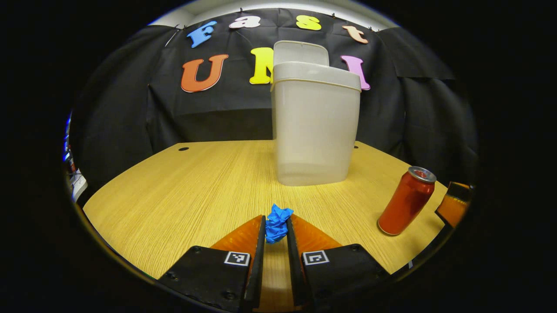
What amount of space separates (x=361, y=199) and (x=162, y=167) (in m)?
0.572

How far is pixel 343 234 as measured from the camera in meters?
0.154

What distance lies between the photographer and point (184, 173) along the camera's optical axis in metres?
0.325

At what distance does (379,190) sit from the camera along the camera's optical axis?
0.243 meters

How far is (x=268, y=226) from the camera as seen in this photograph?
0.129 m

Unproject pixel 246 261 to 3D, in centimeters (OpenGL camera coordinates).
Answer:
(-1.9, -7.0, -6.1)

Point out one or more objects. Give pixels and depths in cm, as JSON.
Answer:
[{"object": "tall white plastic bin", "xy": [315, 126], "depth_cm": 24.0}, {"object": "crumpled blue paper ball", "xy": [276, 223], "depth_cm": 13.0}, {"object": "wooden desktop", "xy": [196, 191], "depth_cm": 25.1}]

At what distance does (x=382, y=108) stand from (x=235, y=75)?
867 millimetres

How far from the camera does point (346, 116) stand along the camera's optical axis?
23.5 centimetres

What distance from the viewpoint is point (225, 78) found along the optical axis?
597 millimetres

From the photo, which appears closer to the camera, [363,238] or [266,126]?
[363,238]

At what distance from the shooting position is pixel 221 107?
64.3cm

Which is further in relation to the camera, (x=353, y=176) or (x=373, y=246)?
(x=353, y=176)

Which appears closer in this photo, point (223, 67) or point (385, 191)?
point (385, 191)

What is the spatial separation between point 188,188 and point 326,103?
34.3 cm

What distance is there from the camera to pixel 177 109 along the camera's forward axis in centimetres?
61.1

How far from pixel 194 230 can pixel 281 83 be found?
11.92 inches

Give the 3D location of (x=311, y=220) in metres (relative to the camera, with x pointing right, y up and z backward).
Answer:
(0.052, -0.106, -0.188)
